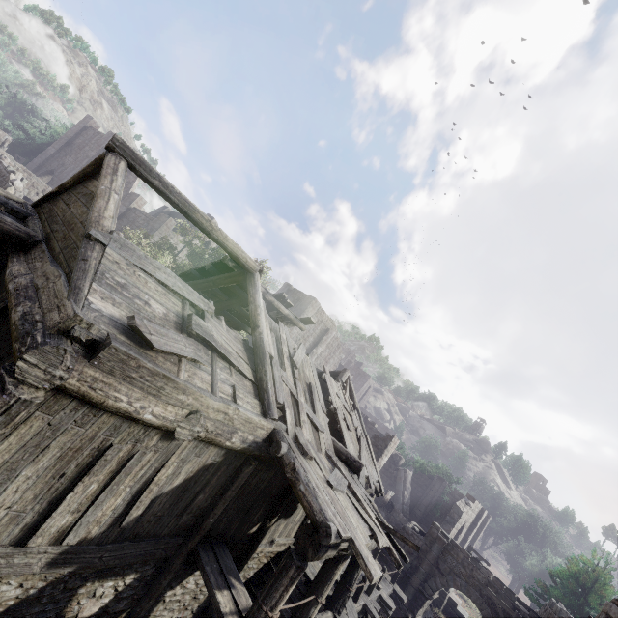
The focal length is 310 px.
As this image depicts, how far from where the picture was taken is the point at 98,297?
453 centimetres

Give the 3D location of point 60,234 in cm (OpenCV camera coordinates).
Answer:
(-516, -155, 641)

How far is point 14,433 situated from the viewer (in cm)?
380

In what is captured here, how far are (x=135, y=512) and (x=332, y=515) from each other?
3.59 metres

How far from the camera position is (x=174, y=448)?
5562mm

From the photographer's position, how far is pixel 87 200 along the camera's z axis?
6656 millimetres

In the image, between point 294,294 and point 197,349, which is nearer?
point 197,349

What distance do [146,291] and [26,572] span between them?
4.38m

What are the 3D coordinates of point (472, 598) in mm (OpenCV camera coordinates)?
(8198, 14485, 15477)

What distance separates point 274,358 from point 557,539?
67.0 meters

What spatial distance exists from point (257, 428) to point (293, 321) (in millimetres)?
6968

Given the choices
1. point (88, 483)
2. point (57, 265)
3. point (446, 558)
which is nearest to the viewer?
point (88, 483)

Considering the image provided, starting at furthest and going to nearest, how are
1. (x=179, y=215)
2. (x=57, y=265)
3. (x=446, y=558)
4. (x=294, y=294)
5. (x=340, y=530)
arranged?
(x=179, y=215) → (x=294, y=294) → (x=446, y=558) → (x=340, y=530) → (x=57, y=265)

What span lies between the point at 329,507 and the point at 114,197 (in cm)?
763

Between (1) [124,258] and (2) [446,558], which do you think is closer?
(1) [124,258]

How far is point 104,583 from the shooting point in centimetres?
552

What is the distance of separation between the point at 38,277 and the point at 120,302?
1.55m

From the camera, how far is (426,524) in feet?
110

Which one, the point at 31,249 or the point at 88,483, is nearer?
the point at 88,483

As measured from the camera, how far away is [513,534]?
2109 inches

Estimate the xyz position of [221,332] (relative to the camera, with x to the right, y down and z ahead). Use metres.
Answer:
(-2.03, 0.55, 7.18)

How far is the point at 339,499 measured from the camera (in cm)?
705

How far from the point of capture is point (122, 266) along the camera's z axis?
530 cm
